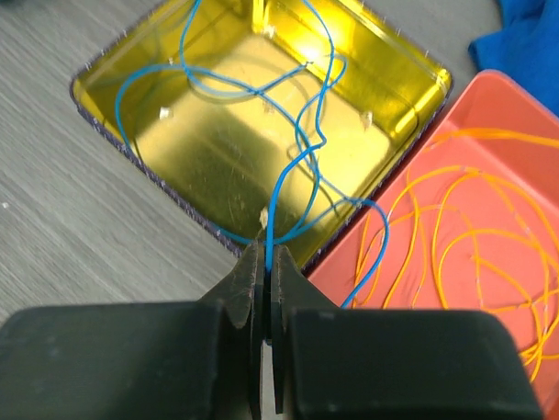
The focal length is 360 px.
[request] Which is more close to camera, the spot at pixel x=508, y=84 or the spot at pixel x=274, y=277?
[reply] the spot at pixel x=274, y=277
[request] Measure how far the spot at pixel x=508, y=84 and the spot at pixel x=430, y=263 are from each other. Answer in cm. A rough figure will do.
[reply] approx. 12 centimeters
[request] Depth to the spot at pixel x=430, y=263, please. Answer in cm. A rough figure will do.
[reply] approx. 25 centimeters
[request] Tell me the distance from the viewpoint to the spot at pixel x=223, y=223. Answer in cm. A rough figure will do.
[reply] approx. 24 centimeters
[request] 10 centimeters: is the spot at pixel x=109, y=21 farther than that from the camera? (yes/no)
[reply] yes
